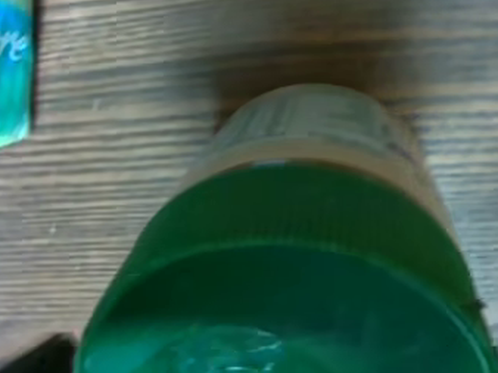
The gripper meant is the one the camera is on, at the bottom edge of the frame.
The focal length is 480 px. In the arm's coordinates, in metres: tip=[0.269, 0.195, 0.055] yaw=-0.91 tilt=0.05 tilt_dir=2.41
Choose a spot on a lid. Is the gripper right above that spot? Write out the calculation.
Lid: at (292, 320)
Going straight down, the gripper lands at: (311, 210)
Error right in the picture ~ 0.001 m
Error up in the picture ~ 0.029 m, after correcting for the viewing angle (in raw pixels, the point is below the landing spot)
Picture right, in the arm's axes = (cos(yaw), sin(yaw)) = (cos(-0.91), sin(-0.91)) = (0.614, -0.790)
Picture up, in the arm's axes = (-sin(yaw), cos(yaw)) = (0.790, 0.614)
Move = error right * picture right + error up * picture up = 0.001 * (0.614, -0.790) + 0.029 * (0.790, 0.614) = (0.024, 0.017) m
Goal = tip + move = (0.269, 0.195) + (0.024, 0.017) = (0.293, 0.212) m
Distance to move = sqrt(0.024**2 + 0.017**2) = 0.029 m
Lined up (within 0.02 m)? 0.029 >= 0.02, so no
